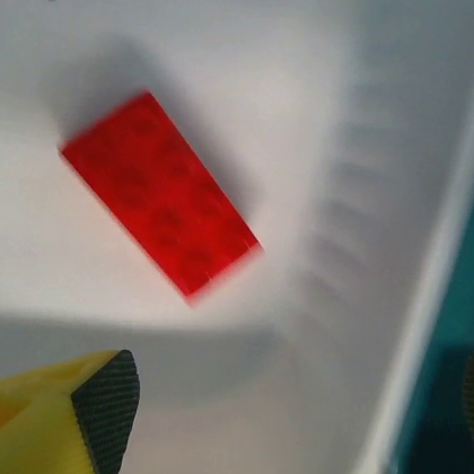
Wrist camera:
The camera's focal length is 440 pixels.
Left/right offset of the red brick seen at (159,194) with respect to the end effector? 4.4 centimetres to the left.
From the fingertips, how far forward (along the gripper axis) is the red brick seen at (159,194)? Roughly 5.5 centimetres.
